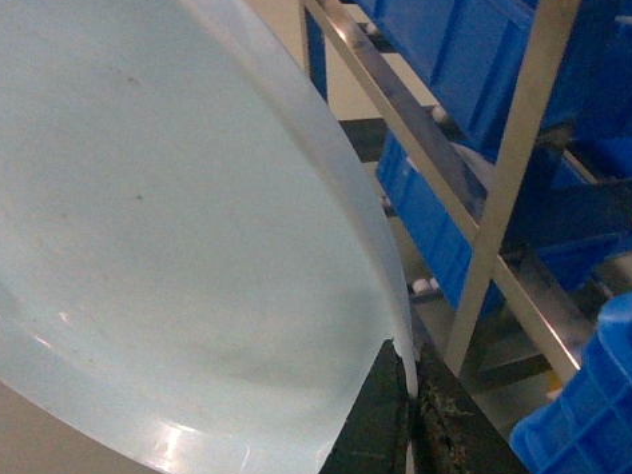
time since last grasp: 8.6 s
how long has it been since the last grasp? it's been 8.6 seconds since the last grasp.
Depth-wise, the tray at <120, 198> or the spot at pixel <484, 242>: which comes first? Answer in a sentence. Pretty sure it's the tray at <120, 198>.
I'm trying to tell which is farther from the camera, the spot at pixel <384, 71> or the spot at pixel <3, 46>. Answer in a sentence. It would be the spot at pixel <384, 71>.
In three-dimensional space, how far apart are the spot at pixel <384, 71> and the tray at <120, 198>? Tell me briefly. approx 694 mm
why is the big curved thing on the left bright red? it isn't red, it's a pale whitish grey.
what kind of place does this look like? an indoor storage area with metal racking
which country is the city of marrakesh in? marrakesh is in morocco.
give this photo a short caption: large pale curved object beside a metal rack
